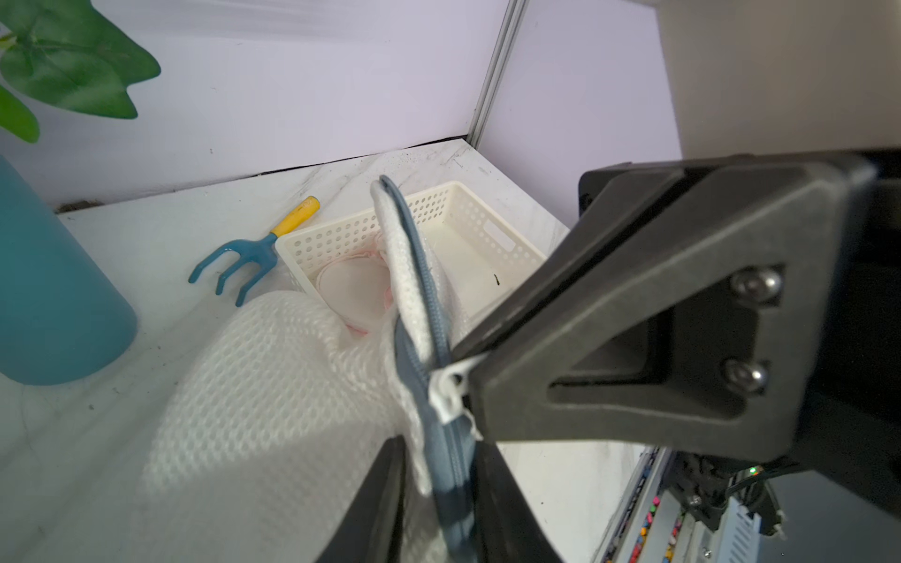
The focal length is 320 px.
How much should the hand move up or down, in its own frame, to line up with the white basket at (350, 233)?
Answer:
Down by 7 centimeters.
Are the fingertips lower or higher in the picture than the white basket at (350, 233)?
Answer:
Lower.
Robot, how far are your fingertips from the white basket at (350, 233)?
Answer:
About 41 centimeters.
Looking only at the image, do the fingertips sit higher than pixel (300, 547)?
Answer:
Yes.
